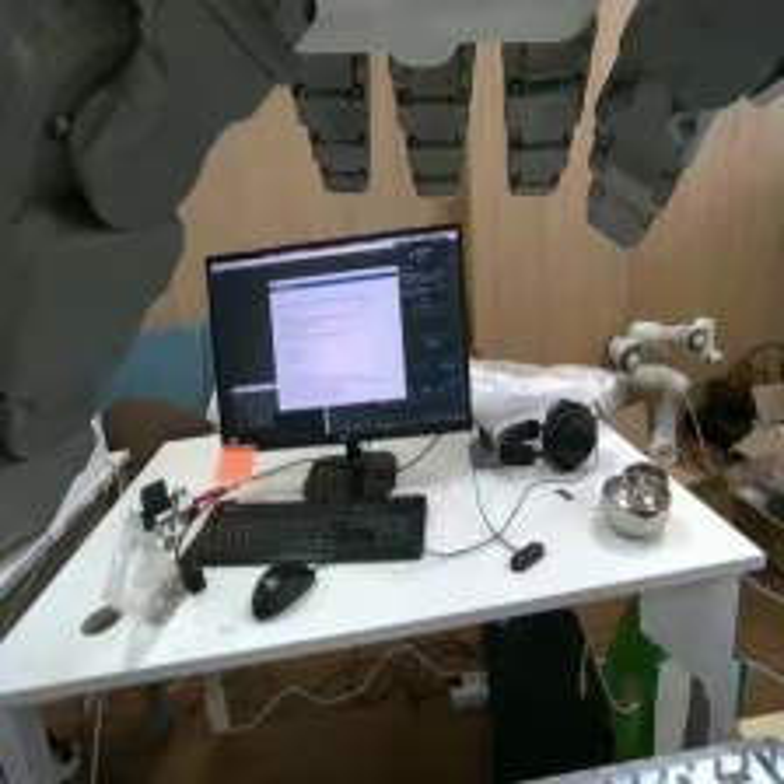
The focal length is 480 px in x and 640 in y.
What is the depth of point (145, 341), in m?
2.363
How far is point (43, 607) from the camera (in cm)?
79.6
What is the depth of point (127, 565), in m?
0.700
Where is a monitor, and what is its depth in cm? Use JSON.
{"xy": [355, 341], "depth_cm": 100.8}
